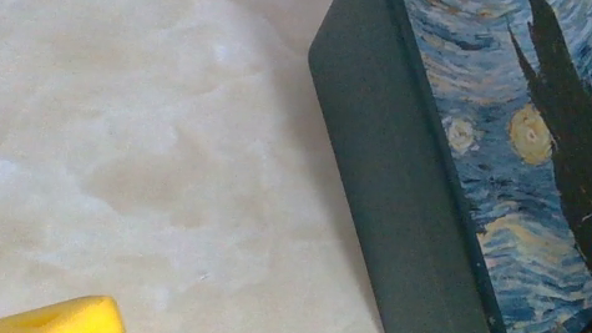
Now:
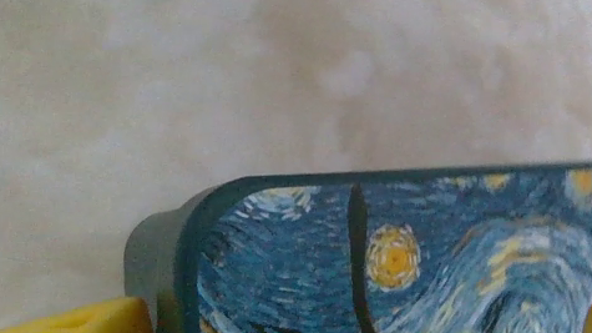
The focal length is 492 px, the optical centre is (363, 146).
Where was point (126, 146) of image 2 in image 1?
out of view
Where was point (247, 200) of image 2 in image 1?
moved
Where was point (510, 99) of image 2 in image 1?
out of view
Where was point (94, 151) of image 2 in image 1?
out of view
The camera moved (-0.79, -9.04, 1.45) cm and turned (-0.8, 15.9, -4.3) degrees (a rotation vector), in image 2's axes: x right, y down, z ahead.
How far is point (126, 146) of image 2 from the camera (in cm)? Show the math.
In image 1: out of view, so can't triangulate
Depth by eye ≈ 14.2 cm
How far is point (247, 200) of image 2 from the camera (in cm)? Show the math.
In image 1: it moved, so can't triangulate
Depth by eye ≈ 8.3 cm
